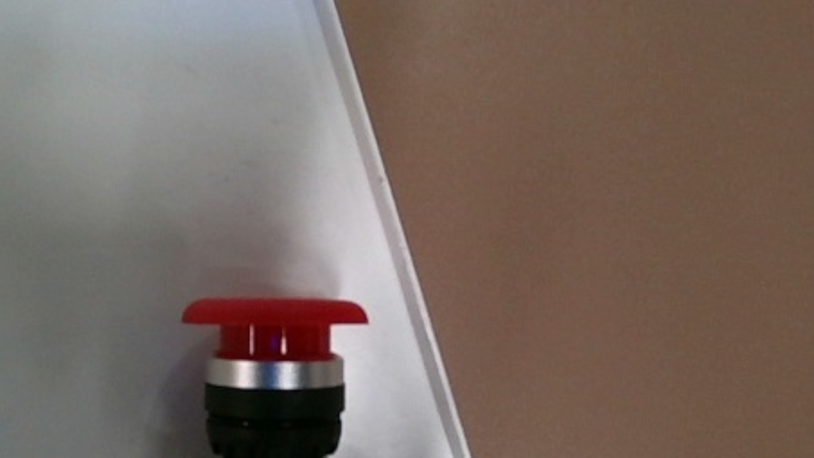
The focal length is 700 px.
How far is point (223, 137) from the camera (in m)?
0.17
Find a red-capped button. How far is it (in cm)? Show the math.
Pixel: (261, 329)
Edge pixels: (274, 299), (274, 360)
Span in pixels = 360 - 299 = 61 px
Actual span ≈ 1.2 cm
Depth = focal length · actual span / span in pixels = 700 · 1.2 / 61 = 13.8 cm
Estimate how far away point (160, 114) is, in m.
0.17
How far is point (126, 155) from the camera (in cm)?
16.4
